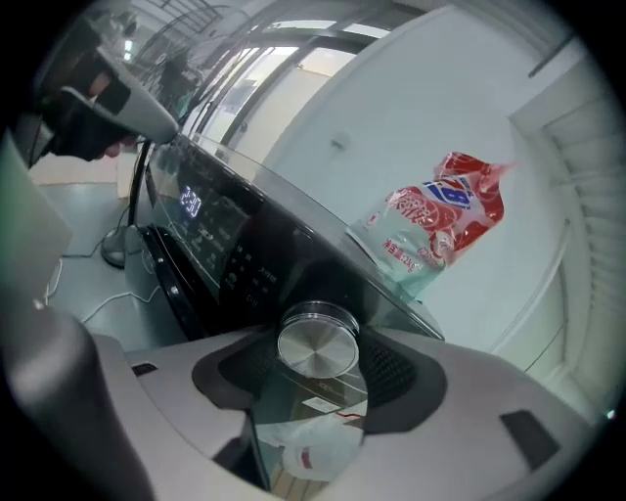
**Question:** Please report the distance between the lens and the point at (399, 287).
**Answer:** 14.7 centimetres

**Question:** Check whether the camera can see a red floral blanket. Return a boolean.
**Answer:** False

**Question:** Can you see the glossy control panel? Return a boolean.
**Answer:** True

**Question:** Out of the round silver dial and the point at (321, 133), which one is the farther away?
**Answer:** The point at (321, 133)

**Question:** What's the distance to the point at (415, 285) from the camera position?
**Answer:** 15.0 centimetres

